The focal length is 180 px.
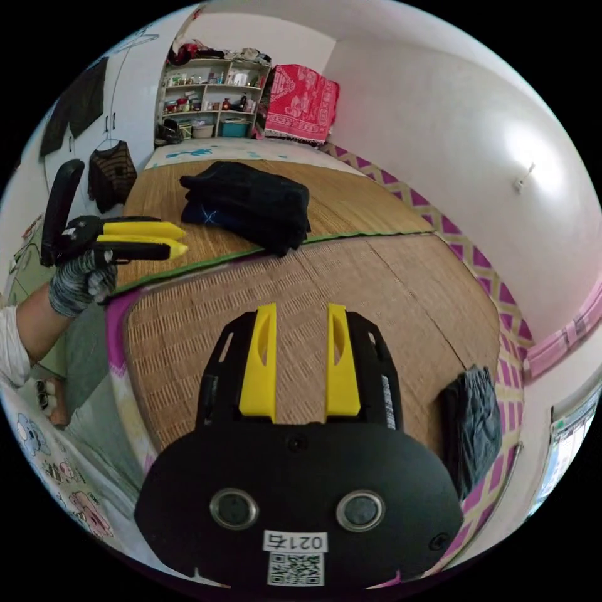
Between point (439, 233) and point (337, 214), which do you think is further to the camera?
point (439, 233)

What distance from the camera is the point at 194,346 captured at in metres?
0.277

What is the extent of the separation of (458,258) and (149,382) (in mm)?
1942

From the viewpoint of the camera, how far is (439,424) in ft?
1.025

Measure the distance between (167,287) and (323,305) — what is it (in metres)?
0.348

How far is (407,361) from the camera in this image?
0.393m

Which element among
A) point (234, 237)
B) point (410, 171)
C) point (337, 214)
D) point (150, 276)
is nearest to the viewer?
point (150, 276)

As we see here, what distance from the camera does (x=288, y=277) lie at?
0.422 metres

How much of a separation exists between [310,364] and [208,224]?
45.2 cm

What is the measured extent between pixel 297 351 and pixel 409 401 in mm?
292

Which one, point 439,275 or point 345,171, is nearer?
point 439,275

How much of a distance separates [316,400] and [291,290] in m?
0.240

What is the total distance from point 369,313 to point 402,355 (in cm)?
14.1

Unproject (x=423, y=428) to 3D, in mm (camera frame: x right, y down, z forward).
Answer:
(285, 287, 301)

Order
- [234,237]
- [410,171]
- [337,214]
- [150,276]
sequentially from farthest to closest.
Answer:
1. [410,171]
2. [337,214]
3. [234,237]
4. [150,276]

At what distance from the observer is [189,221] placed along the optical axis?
0.417m

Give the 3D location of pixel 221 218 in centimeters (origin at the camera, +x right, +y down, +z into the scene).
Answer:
(-21.8, -23.7, 41.8)

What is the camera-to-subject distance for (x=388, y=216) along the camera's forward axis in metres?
0.956

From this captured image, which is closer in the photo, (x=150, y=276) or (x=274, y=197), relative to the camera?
(x=150, y=276)

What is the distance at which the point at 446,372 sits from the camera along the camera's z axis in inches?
16.33

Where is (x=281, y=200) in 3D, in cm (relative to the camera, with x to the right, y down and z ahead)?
(-6.0, -29.6, 44.8)

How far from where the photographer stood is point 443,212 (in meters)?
1.202

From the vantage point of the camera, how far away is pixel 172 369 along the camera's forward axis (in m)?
0.245
